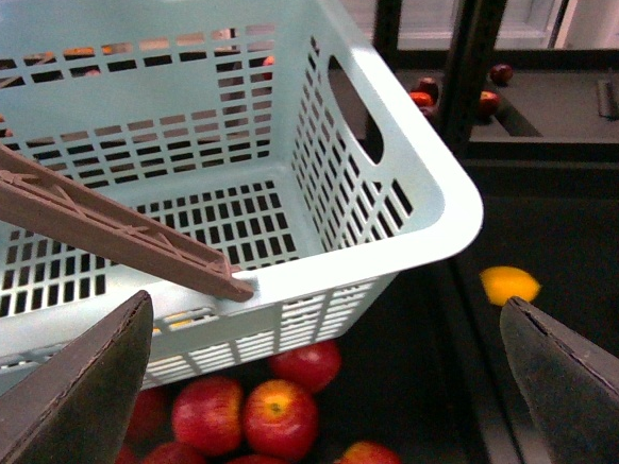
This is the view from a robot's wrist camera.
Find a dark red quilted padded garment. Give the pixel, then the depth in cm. I don't see the dark red quilted padded garment anywhere in the frame.
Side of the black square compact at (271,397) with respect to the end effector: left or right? I can't tell, because I don't see any black square compact.
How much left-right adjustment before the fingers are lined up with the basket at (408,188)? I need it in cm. 5.8 cm right
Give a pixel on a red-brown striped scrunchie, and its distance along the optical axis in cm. No red-brown striped scrunchie in view, so I can't say.
